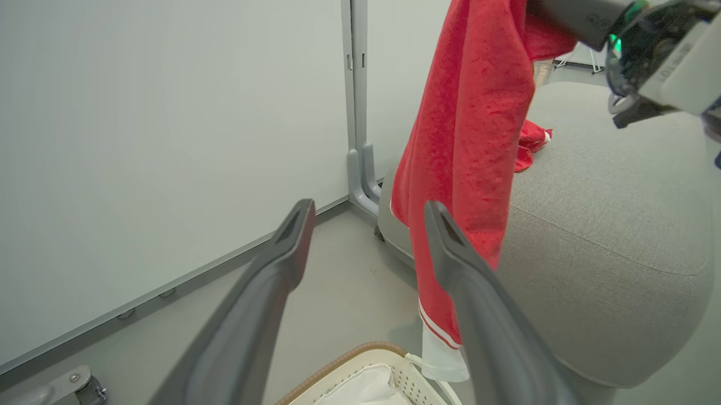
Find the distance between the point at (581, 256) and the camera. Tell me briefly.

Around 38.2 cm.

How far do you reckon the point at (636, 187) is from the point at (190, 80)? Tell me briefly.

~79.3 cm

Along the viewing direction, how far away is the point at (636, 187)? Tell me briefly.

Looks like 42.9 cm.

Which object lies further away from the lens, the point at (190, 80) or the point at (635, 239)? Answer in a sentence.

The point at (190, 80), it's more distant.

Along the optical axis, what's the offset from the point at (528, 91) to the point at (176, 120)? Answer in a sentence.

I'd say 33.1 cm.

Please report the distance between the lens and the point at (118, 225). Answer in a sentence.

I'd say 50.4 cm.

